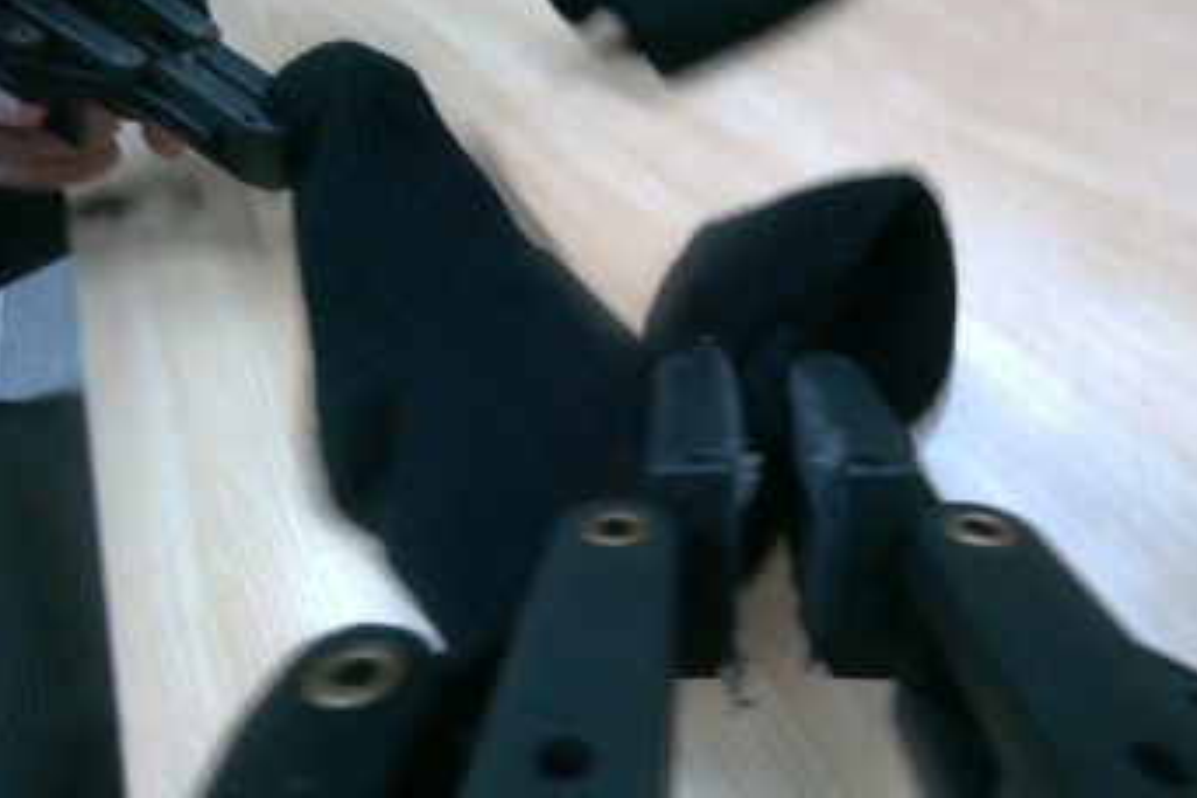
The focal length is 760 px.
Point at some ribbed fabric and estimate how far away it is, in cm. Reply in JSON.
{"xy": [26, 736], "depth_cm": 17.6}
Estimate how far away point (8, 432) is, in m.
0.26
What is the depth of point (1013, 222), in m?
0.19
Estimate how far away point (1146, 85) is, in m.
0.21
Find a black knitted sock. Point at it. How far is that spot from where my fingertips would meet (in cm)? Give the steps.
Where the fingertips would meet: pixel (738, 421), depth ≈ 11.2 cm
Black knitted sock: pixel (474, 358), depth ≈ 16.8 cm
Forward = object depth - fingertip depth = 16.8 - 11.2 = 5.6 cm
Right of the fingertips ≈ -5.4 cm
Down from the fingertips ≈ -1.1 cm
Distance = √(forward² + right² + down²) = √(5.6² + (-5.4)² + (-1.1)²) = 7.9 cm
